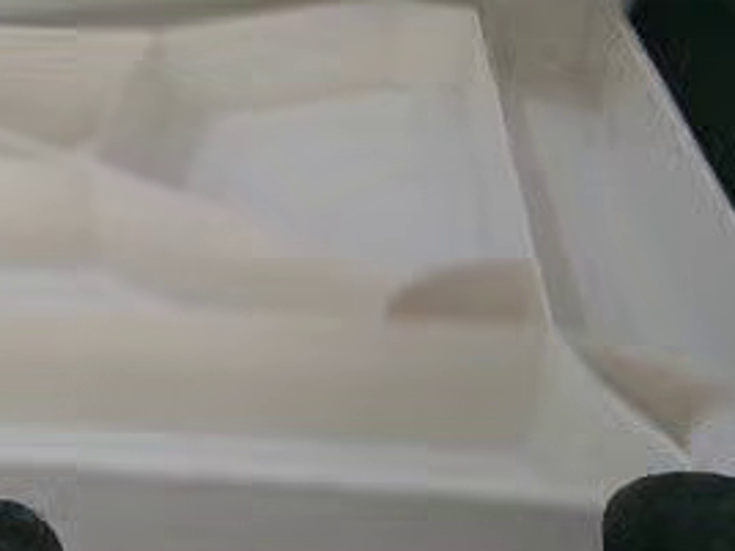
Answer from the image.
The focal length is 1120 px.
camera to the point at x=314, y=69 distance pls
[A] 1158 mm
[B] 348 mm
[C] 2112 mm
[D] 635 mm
[B]
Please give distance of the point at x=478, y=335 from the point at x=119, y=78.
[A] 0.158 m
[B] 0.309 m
[A]
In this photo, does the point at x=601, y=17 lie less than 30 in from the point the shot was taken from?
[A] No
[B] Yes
[B]
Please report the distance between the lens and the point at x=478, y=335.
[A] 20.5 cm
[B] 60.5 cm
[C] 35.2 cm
[A]
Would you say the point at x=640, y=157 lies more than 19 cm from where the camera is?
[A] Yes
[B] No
[A]
